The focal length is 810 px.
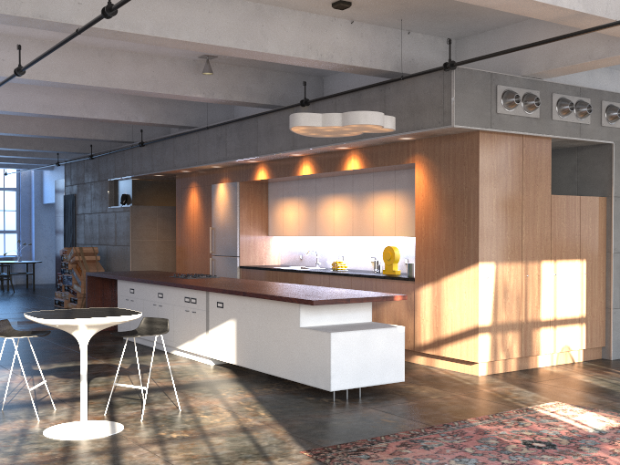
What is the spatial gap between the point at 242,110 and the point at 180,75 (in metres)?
3.49

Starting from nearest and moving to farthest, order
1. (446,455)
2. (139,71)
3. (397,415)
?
1. (446,455)
2. (397,415)
3. (139,71)

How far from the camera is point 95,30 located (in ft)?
24.9

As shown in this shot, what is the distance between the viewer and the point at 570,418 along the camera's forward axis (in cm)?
672

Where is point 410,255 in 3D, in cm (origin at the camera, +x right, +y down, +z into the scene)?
(138, 32, 1100)

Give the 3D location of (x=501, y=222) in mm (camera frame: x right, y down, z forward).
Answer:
(2158, -107, 9011)

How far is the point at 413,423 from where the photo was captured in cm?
668

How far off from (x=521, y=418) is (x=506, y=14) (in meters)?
4.45

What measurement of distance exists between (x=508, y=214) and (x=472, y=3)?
10.2 ft

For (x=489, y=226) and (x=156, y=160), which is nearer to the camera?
(x=489, y=226)

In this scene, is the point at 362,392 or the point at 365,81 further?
the point at 365,81

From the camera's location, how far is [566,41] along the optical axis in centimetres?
852

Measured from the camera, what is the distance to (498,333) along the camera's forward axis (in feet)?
29.5

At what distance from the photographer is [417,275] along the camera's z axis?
9673mm

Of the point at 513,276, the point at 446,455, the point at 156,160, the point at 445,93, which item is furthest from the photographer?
the point at 156,160

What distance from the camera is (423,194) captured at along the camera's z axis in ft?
31.4

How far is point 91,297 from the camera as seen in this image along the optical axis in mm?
13106

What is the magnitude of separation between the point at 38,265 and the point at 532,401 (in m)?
20.7

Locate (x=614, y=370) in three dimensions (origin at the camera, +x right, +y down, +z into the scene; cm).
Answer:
(352, 160, 918)

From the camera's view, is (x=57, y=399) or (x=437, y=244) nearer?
(x=57, y=399)

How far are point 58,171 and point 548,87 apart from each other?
17.8m

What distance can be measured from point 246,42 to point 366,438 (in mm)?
4274

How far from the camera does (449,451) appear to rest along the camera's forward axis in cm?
576
